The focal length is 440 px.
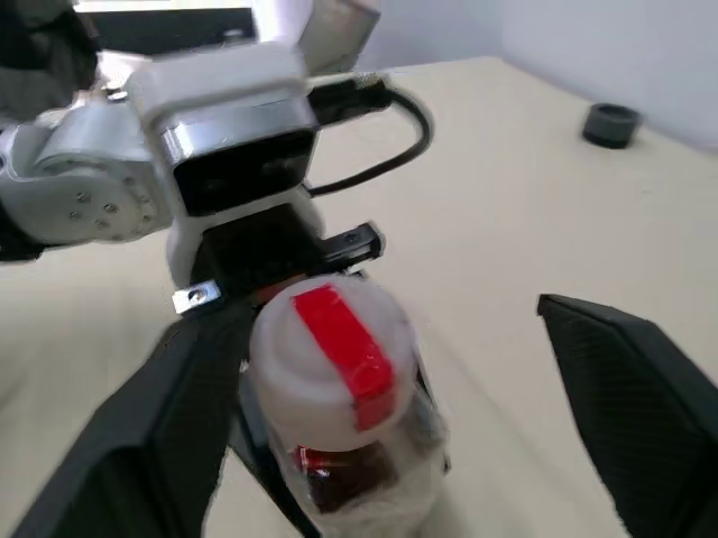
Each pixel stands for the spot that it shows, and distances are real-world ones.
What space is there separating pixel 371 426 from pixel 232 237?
0.290ft

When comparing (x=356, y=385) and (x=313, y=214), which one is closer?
(x=356, y=385)

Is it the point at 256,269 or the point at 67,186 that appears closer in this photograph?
the point at 256,269

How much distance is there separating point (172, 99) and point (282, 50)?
0.109 ft

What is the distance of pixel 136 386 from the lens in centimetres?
6.4

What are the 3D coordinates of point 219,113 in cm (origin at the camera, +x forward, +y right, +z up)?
(11.5, -3.5, 4.1)

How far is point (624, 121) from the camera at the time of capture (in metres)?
0.531

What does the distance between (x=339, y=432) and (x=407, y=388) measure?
0.061ft

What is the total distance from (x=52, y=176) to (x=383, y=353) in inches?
7.50

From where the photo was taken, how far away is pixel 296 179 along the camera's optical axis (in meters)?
0.149

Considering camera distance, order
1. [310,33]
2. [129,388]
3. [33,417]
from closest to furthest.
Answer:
[129,388], [33,417], [310,33]

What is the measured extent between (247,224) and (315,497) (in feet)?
0.305

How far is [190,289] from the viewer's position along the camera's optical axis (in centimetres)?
15.7

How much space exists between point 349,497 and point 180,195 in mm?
98

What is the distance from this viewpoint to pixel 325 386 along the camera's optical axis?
0.312ft

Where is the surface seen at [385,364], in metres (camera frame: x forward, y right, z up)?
(0.097, 0.007, -0.021)

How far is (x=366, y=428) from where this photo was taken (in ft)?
0.330

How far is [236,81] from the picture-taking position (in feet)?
0.381

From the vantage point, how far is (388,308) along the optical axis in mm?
109

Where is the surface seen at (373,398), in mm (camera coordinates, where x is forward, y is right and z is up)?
(94, 4, -28)

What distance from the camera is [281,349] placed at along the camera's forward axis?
0.332ft

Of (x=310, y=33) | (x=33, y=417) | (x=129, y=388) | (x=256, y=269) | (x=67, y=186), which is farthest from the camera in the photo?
(x=310, y=33)
